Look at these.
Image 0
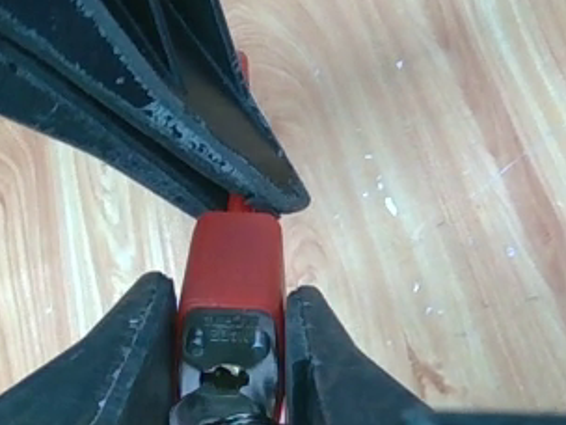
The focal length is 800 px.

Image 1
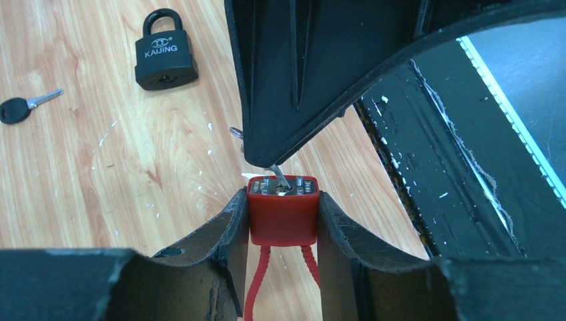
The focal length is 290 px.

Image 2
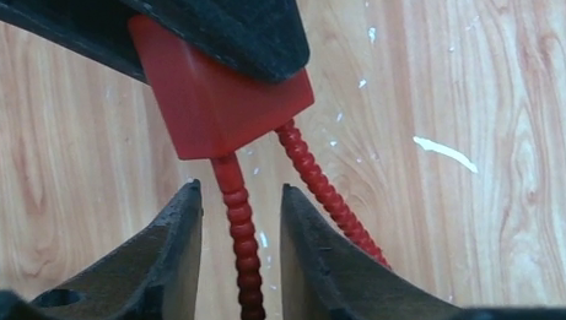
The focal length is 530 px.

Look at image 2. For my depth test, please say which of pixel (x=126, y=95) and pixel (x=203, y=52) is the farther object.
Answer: pixel (x=126, y=95)
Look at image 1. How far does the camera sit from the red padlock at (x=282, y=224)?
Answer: 134 mm
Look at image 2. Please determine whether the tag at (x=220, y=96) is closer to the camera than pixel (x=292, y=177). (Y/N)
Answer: Y
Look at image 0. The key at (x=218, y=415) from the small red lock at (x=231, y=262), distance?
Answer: 25 mm
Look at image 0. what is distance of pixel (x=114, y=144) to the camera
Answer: 153 mm
